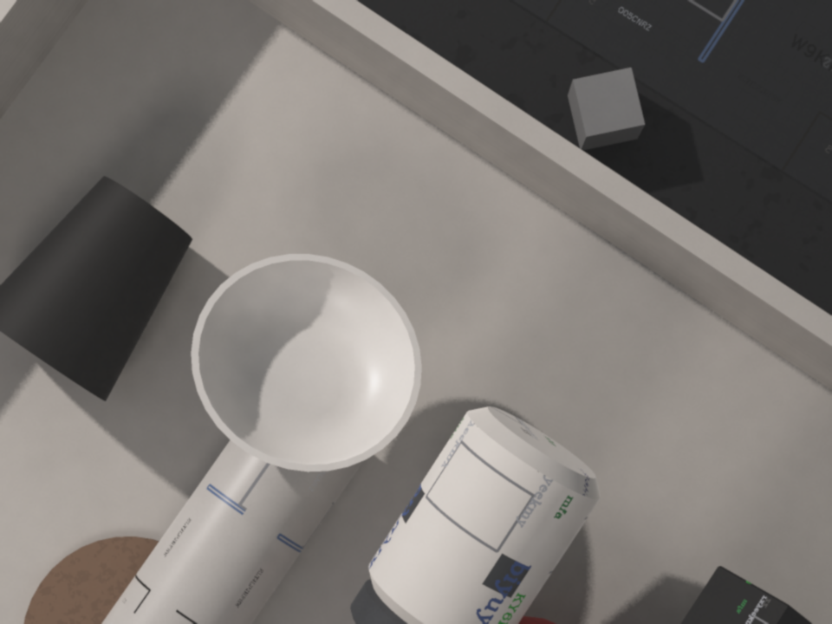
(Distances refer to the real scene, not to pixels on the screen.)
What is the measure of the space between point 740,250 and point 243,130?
238 millimetres

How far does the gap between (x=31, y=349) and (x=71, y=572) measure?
0.371ft

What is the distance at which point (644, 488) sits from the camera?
0.779 m

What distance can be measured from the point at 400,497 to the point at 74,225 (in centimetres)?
18.9

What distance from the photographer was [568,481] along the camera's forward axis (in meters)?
0.661

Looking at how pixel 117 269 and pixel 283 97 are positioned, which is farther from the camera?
pixel 283 97

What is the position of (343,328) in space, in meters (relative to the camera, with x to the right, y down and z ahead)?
(-0.031, 0.007, 0.738)

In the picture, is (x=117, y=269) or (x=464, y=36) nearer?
(x=117, y=269)

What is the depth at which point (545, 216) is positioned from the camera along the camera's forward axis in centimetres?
79.7

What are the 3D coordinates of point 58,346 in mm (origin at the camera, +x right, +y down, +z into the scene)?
(-150, 14, 722)

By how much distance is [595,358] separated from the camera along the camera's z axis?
0.787m

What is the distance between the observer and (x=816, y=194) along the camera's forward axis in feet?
2.631

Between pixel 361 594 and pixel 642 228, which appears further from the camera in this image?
pixel 642 228

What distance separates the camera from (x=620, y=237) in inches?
30.48

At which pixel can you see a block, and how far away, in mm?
[606,108], 779 mm

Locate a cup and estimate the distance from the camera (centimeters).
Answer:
(93, 285), 72.8 centimeters

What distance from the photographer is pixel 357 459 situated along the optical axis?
2.282 feet

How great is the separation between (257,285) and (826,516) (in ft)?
0.912

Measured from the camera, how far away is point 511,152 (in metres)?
0.759
